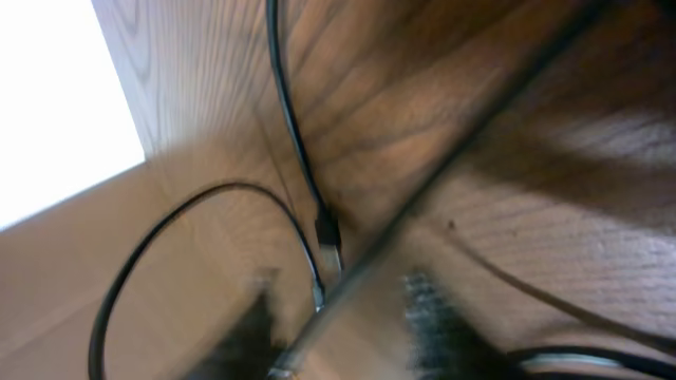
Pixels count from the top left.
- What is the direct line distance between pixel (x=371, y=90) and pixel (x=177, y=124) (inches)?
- Estimated: 12.3 in.
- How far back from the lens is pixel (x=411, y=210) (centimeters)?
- The depth is 13.7 cm.
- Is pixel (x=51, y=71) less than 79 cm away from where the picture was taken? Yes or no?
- Yes.
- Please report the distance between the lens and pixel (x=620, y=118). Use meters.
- 0.069 m or so.
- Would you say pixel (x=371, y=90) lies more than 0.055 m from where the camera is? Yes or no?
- Yes.
